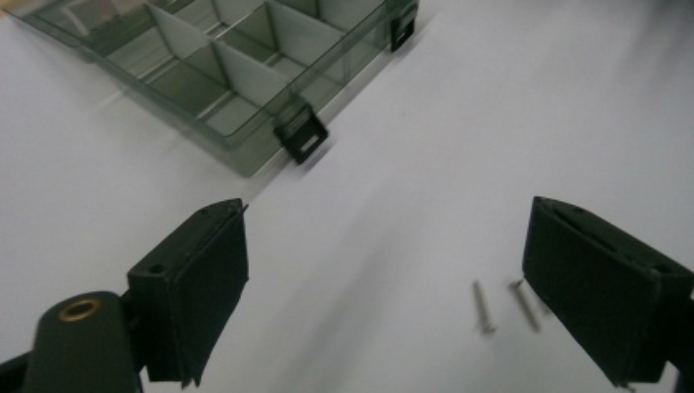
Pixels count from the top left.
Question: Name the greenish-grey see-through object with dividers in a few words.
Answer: A compartment storage box

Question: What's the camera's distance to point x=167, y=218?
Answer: 0.194 meters or so.

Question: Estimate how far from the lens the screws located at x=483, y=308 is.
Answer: Around 0.167 meters.

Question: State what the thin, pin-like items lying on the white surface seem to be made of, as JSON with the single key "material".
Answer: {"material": "metal"}

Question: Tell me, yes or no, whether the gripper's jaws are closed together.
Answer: No, they're apart.

